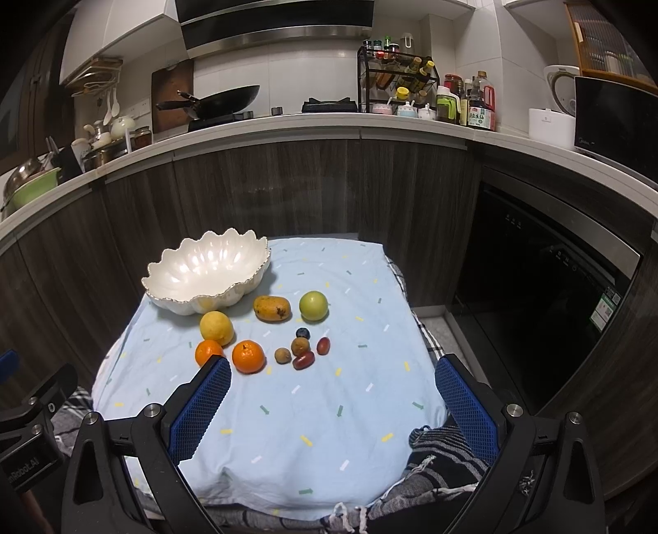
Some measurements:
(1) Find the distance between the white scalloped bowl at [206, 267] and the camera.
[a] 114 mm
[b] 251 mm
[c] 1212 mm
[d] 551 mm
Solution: d
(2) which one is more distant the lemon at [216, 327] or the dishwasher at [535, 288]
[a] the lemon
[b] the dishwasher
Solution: b
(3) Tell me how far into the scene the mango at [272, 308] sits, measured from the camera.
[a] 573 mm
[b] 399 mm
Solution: b
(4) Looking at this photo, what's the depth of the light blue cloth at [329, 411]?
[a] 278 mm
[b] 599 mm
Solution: a
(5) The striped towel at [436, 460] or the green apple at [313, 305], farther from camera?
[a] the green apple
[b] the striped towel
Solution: a
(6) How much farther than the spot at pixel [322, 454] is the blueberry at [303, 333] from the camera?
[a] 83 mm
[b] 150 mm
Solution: b
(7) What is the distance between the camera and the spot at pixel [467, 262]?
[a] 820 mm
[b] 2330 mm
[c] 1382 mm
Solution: a
